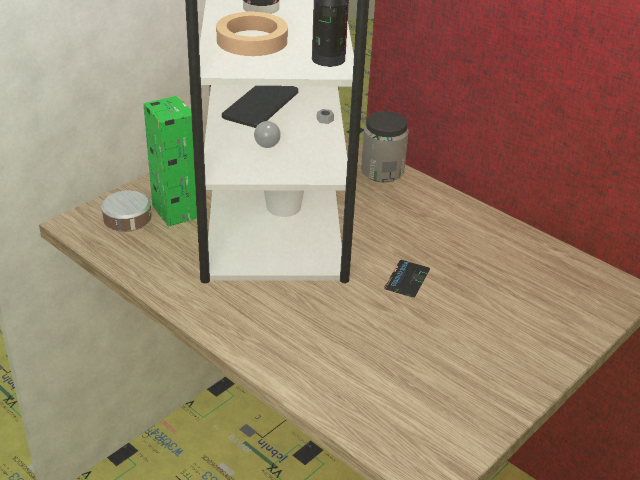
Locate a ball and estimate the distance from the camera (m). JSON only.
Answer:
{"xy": [267, 134], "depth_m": 1.439}

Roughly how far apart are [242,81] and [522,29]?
2.532ft

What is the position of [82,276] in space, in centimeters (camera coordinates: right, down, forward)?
(-52.6, 8.1, 202.2)

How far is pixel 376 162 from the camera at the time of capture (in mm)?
1714

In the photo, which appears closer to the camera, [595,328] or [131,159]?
[595,328]

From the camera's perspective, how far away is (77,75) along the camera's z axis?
5.822 ft

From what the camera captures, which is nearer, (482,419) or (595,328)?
(482,419)

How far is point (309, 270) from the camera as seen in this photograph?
150.2cm

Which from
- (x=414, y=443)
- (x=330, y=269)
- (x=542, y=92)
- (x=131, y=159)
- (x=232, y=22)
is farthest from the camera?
(x=131, y=159)

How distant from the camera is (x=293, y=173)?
1410mm

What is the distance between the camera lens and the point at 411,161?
7.180 ft

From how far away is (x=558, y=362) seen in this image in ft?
4.473

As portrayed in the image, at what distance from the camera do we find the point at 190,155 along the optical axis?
1544mm

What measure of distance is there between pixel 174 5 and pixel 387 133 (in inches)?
21.70

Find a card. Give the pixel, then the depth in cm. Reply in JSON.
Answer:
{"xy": [407, 278], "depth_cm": 151.0}

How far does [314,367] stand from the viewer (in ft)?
4.384

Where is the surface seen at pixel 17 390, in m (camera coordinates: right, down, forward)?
(-0.676, 0.336, 2.039)

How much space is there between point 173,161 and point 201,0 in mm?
546

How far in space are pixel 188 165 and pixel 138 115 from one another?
440 millimetres
